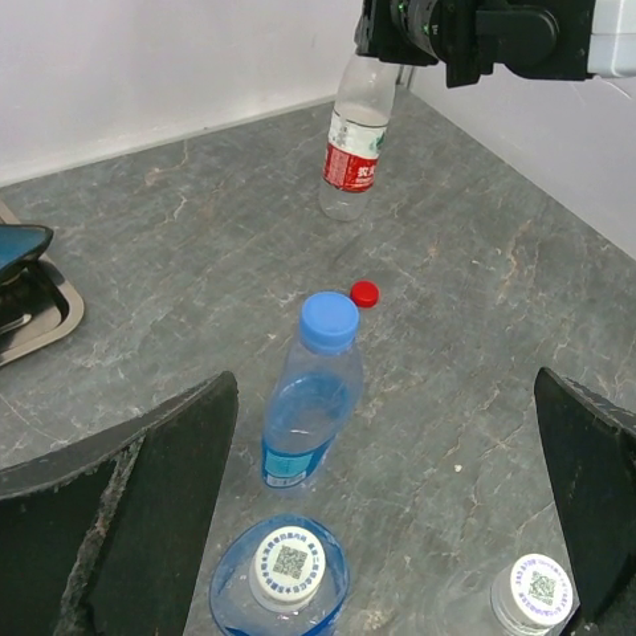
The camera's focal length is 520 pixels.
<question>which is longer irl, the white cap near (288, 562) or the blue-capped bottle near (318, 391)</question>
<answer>blue-capped bottle</answer>
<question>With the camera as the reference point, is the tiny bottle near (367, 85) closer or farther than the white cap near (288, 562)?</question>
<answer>farther</answer>
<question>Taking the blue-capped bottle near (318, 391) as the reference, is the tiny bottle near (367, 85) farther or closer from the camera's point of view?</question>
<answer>farther</answer>
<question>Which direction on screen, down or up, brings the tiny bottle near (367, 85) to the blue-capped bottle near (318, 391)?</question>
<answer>down</answer>
